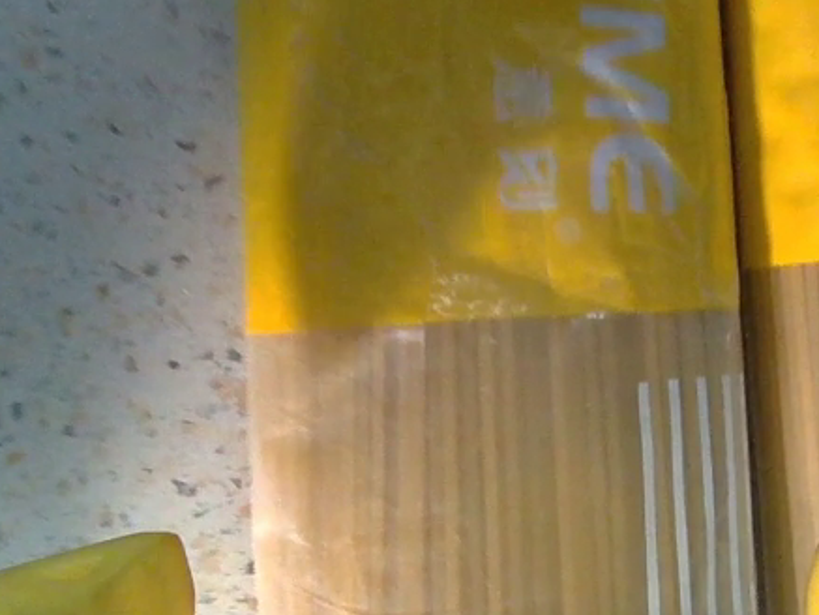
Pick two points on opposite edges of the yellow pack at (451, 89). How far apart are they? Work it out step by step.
Physical span ≈ 7.7 cm
Edges: (243, 97), (721, 80)
Span in the image = √((721 − 243)² + (97 − 80)²) = 478 px
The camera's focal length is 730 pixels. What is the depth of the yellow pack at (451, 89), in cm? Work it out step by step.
Distance = focal length × physical span / span in the image = 730 × 7.7 / 478 = 11.8 cm
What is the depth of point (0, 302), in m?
0.120
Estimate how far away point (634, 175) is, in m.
0.114
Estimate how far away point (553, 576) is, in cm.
10.8
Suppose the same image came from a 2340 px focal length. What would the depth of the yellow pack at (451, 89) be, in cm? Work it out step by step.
Distance = focal length × physical span / span in the image = 2340 × 7.7 / 478 = 37.7 cm
